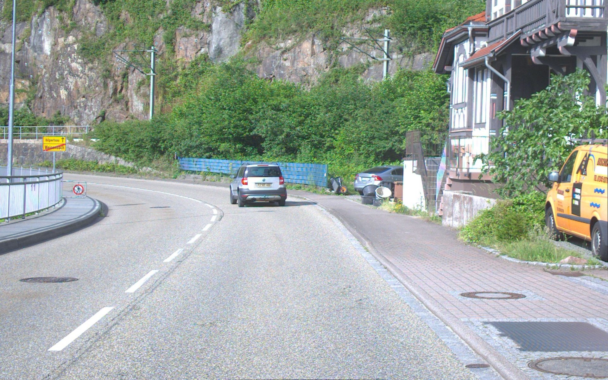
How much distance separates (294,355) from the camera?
9149 mm

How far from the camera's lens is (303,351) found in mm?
9484

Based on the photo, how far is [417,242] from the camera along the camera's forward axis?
2168cm

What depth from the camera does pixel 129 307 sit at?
12476 mm

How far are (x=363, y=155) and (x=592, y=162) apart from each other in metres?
39.5

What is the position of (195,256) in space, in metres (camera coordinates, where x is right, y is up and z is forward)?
(-1.91, -1.25, 19.43)

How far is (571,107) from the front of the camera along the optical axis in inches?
876

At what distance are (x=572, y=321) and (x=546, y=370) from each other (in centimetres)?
291

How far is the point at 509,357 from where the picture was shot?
29.5 feet

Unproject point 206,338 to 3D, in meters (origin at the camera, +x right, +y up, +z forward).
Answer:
(-0.89, -1.42, 10.20)

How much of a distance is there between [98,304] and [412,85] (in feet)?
164

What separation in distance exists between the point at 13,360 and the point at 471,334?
419 centimetres

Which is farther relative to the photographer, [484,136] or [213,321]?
[484,136]

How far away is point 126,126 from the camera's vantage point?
252 feet

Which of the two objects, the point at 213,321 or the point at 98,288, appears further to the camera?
the point at 98,288

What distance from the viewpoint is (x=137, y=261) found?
733 inches

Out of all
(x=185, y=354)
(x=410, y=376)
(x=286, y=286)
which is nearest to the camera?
(x=410, y=376)

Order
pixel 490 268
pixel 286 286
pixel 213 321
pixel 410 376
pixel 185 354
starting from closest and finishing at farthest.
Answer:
pixel 410 376 < pixel 185 354 < pixel 213 321 < pixel 286 286 < pixel 490 268

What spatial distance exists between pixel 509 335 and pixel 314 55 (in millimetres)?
70170

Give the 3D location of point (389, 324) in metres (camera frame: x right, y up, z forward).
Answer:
(0.89, -1.41, 11.14)

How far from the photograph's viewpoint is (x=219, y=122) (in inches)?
2588

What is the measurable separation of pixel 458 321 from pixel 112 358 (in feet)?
12.2

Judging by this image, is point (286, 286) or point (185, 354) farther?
point (286, 286)
